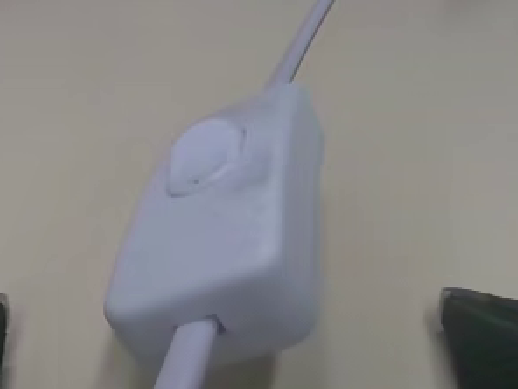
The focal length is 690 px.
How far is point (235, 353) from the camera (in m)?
0.086
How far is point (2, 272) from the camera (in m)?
0.120
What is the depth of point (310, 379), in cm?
10.1
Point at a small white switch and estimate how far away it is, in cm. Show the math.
Pixel: (210, 144)
Endpoints: (168, 183), (234, 125)
Span in the image = sqrt((234 - 168)^2 + (183 - 125)^2) = 88 px
Real span ≈ 1.3 cm
Depth = focal length * real span / span in the image = 690 * 1.3 / 88 = 10.2 cm
